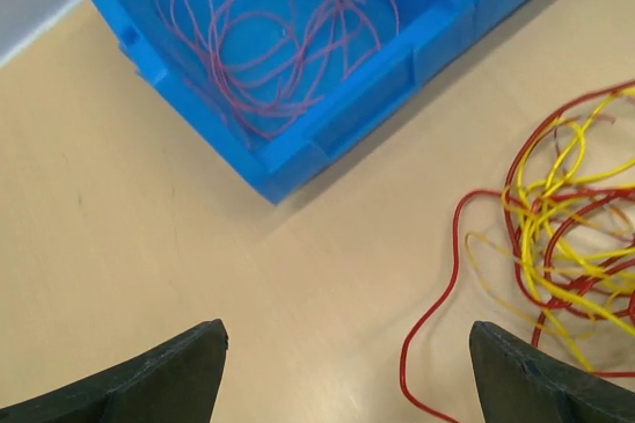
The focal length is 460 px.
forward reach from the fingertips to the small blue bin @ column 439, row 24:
168 millimetres
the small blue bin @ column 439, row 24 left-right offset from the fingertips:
45 millimetres right
